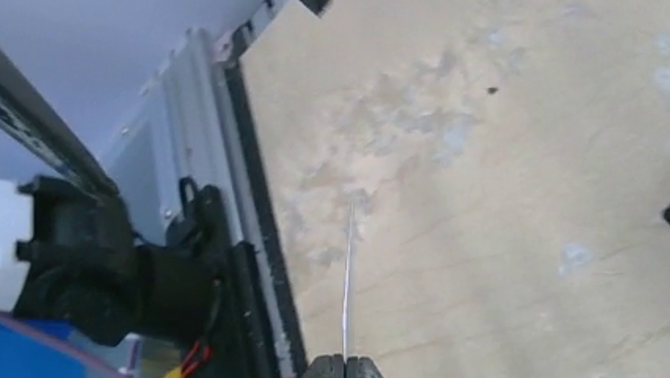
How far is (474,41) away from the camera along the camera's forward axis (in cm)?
40.5

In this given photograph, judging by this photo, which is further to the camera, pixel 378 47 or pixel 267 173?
pixel 267 173

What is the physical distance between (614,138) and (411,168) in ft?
0.412

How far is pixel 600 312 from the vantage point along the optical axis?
29.4 centimetres

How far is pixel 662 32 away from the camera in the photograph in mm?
317

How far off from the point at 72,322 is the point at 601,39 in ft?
1.118

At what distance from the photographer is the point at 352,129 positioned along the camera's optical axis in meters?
0.463

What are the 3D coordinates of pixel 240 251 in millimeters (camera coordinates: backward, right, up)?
(-500, -69, -47)

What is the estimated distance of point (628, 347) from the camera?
0.279 m

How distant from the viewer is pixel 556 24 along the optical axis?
366mm

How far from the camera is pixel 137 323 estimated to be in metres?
0.444

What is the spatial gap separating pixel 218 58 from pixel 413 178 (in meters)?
0.321

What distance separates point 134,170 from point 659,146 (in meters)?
0.524

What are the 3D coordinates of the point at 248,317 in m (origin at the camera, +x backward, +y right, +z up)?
(-0.469, -0.060, -0.090)

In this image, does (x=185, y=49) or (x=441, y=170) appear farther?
(x=185, y=49)

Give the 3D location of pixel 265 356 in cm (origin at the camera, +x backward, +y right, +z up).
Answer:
(-44.6, -4.6, -11.2)

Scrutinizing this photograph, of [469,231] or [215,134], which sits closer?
[469,231]

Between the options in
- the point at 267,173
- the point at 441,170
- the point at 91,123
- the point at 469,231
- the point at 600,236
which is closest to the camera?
the point at 600,236

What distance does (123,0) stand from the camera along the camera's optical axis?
2.103ft

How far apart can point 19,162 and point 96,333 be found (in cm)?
37.8

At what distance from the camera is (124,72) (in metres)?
0.697

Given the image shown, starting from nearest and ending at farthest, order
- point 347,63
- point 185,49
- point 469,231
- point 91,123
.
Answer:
point 469,231
point 347,63
point 185,49
point 91,123

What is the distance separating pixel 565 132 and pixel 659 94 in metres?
0.047
